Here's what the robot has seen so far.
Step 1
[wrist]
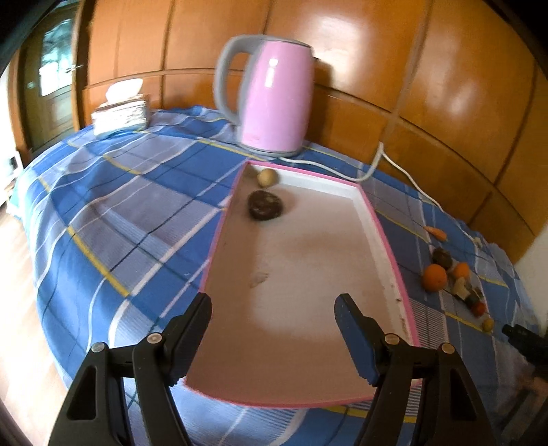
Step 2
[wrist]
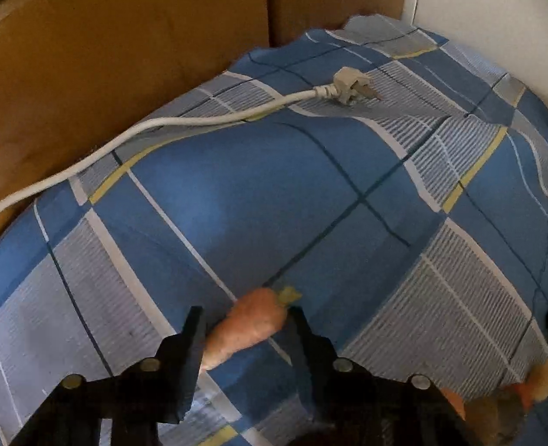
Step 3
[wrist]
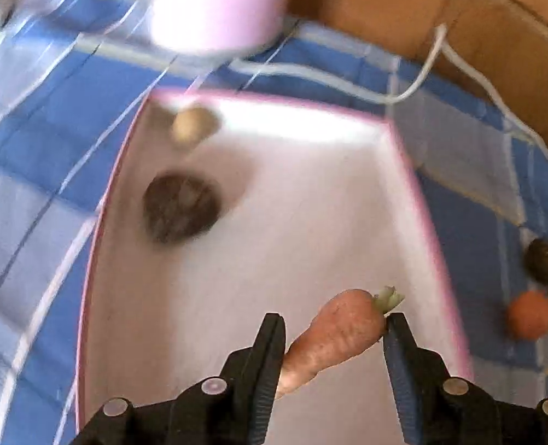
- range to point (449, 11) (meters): 0.330
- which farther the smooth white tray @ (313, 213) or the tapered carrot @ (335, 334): smooth white tray
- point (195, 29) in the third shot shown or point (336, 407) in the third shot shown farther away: point (195, 29) in the third shot shown
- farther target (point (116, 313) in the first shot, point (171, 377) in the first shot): point (116, 313) in the first shot
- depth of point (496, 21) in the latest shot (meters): 0.311
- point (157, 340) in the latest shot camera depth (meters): 0.156
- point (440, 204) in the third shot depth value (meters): 0.255
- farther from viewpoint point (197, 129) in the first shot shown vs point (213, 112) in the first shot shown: point (213, 112) in the first shot shown
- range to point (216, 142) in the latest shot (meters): 0.235
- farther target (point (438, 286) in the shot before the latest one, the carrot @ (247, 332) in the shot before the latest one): point (438, 286) in the shot before the latest one
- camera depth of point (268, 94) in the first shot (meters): 0.304
